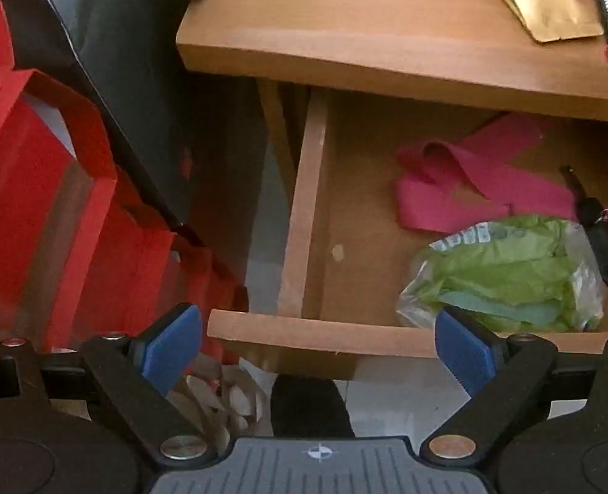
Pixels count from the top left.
**Let me check the distance from pixel x=383, y=164 to the pink ribbon at x=463, y=184. Answer in a sentence.**
Measured point to point, pixel x=383, y=164 and the pink ribbon at x=463, y=184 are 7.6 centimeters apart.

**Let me check the distance from the wooden drawer at x=309, y=184 to the black key at x=600, y=239. Answer in a sentence.**
Measured point to point, the wooden drawer at x=309, y=184 and the black key at x=600, y=239 are 26.8 centimeters apart.

**Let me check the distance from pixel x=596, y=341 to the green plastic bag at x=506, y=275. Answer in a sentence.**
Measured point to point, pixel x=596, y=341 and the green plastic bag at x=506, y=275 are 15.3 centimeters apart.

**Let me check the distance from pixel x=416, y=203 to pixel x=211, y=404. Answer in a sentence.**
Measured point to point, pixel x=416, y=203 and pixel x=211, y=404 are 28.0 centimeters apart.

